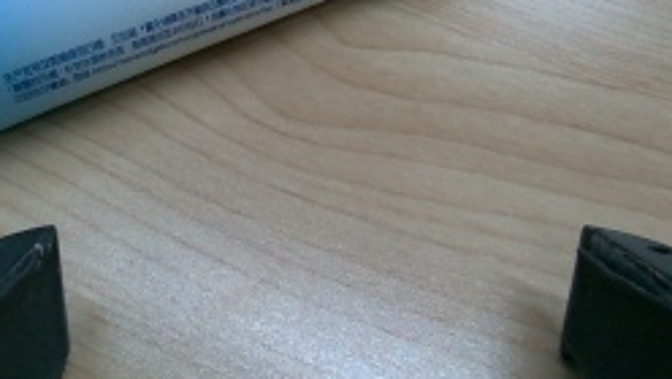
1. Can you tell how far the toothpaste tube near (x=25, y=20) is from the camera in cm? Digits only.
10.0
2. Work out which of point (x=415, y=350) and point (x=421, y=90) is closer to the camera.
point (x=415, y=350)
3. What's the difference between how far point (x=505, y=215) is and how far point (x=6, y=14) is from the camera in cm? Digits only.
2.1
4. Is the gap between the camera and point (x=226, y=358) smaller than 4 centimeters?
no
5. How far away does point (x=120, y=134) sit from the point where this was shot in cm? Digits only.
12.0
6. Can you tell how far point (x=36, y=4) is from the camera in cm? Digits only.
10.0
